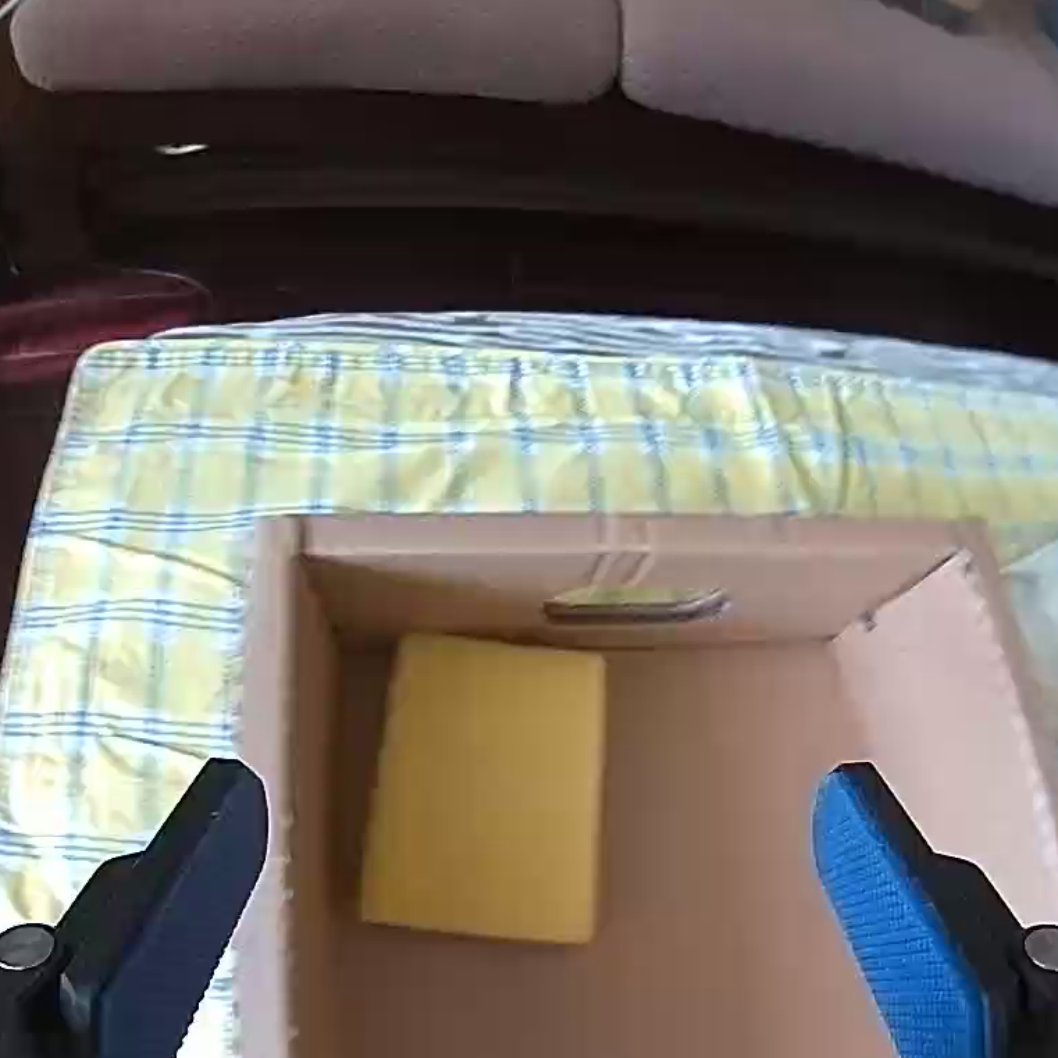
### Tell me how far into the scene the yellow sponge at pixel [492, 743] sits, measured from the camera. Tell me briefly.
The yellow sponge at pixel [492, 743] lies at roughly 26.9 cm from the camera.

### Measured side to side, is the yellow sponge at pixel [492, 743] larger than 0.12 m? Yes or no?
No.

